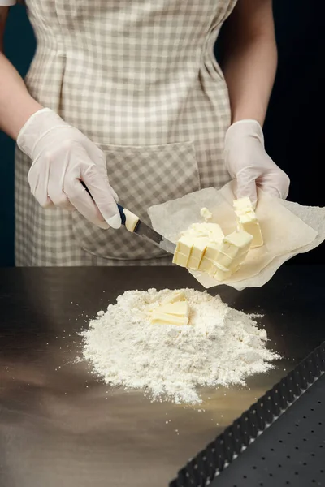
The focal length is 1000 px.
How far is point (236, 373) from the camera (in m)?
1.26
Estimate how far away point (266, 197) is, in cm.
150.0
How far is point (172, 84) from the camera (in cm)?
158.7
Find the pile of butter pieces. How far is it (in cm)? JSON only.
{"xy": [219, 245], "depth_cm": 133.4}
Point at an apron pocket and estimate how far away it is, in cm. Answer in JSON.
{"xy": [139, 194], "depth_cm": 158.4}
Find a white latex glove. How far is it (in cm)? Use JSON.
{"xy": [67, 169], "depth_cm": 141.6}
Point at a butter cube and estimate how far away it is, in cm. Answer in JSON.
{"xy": [248, 220], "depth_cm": 138.2}
